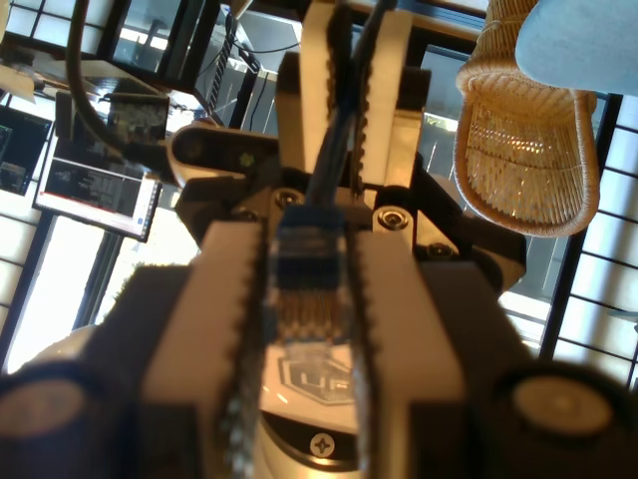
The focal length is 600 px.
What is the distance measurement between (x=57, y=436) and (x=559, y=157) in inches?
87.37

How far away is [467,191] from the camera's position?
218.2 cm

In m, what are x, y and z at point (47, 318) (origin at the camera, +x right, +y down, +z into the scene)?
(-0.987, 0.277, 2.242)

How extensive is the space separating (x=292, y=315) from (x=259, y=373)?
0.02 metres

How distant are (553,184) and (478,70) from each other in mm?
485

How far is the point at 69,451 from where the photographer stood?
69 millimetres

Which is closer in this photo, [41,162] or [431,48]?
[41,162]

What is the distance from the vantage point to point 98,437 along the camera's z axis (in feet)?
0.22

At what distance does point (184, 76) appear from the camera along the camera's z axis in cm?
169.8

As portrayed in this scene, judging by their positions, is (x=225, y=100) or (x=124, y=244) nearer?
(x=225, y=100)

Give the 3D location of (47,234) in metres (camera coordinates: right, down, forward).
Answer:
(-0.976, -0.033, 2.217)

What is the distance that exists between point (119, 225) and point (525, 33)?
4.634 feet

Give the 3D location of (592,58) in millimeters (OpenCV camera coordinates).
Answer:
(601, -402, 1334)

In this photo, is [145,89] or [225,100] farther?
[225,100]

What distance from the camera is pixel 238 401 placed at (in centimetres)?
7.7

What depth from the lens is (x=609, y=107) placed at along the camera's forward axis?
2158mm

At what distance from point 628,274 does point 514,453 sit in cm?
234.3

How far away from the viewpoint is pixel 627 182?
215.9 cm

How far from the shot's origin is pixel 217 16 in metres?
1.74

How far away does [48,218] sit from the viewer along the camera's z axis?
87.33 inches

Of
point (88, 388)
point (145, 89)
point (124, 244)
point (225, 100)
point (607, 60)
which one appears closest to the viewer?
point (88, 388)

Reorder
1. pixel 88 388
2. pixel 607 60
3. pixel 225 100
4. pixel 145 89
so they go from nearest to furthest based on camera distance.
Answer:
pixel 88 388 < pixel 607 60 < pixel 145 89 < pixel 225 100

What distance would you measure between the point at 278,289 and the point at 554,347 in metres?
2.30
